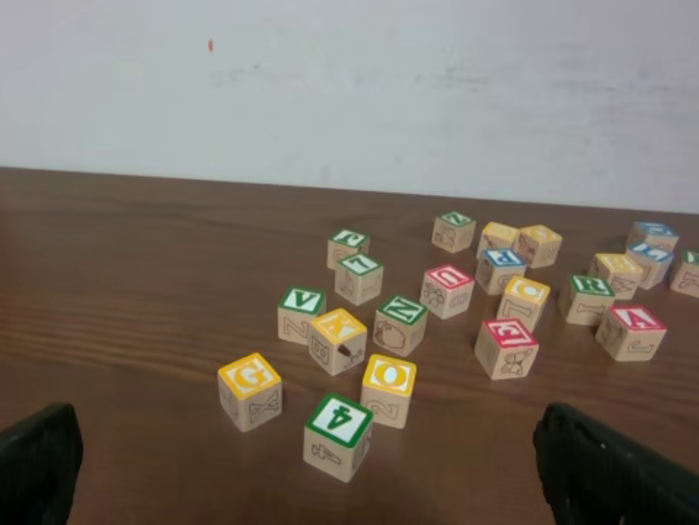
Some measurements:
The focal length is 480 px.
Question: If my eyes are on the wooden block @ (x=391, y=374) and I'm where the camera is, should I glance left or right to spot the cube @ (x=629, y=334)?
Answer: right

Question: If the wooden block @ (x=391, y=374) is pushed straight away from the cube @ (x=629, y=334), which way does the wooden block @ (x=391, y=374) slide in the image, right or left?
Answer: left

